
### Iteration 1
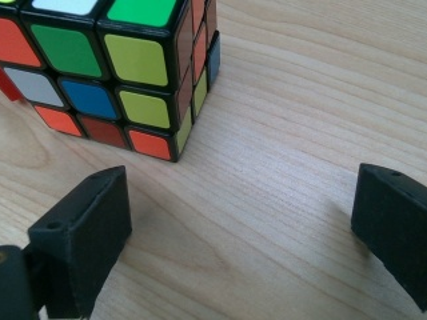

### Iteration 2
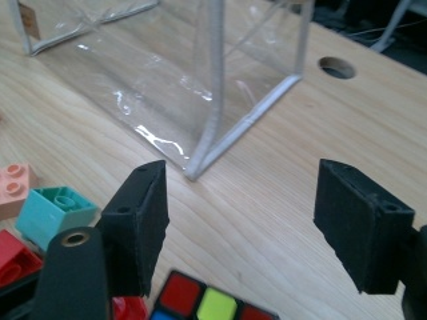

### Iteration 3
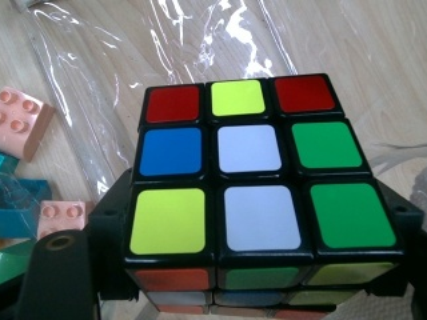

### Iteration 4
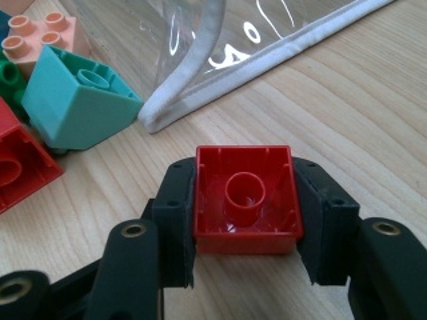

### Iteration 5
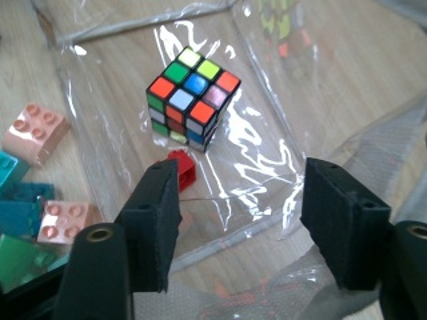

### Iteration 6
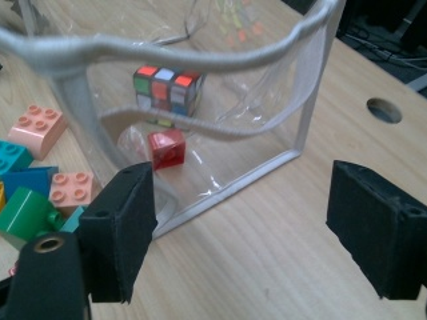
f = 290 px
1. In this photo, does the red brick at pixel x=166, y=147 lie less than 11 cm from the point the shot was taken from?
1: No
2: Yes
1: No
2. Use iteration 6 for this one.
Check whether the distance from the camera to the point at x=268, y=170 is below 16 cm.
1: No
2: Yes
1: No
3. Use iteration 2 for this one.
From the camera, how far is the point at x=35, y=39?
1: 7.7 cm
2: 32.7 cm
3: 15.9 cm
2: 32.7 cm
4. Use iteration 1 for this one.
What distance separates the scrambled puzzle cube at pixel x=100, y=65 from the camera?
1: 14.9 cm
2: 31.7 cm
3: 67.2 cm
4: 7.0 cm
4: 7.0 cm
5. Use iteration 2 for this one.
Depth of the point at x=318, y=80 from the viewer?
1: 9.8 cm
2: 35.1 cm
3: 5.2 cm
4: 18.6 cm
2: 35.1 cm
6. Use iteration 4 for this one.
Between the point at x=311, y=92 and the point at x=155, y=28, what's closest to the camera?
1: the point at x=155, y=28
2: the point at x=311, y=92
2: the point at x=311, y=92
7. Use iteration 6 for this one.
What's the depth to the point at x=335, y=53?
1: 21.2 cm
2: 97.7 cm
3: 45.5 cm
3: 45.5 cm
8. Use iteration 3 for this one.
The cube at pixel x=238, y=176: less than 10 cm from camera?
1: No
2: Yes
2: Yes
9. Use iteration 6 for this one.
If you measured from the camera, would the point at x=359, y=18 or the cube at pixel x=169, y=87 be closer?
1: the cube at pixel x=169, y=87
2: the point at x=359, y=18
1: the cube at pixel x=169, y=87
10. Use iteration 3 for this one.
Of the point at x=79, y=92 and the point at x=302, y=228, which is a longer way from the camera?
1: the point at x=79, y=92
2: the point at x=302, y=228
1: the point at x=79, y=92
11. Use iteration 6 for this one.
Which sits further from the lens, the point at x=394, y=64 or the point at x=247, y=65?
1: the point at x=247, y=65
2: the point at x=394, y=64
2: the point at x=394, y=64
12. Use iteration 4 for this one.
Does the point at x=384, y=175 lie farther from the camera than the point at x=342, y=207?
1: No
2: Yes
2: Yes
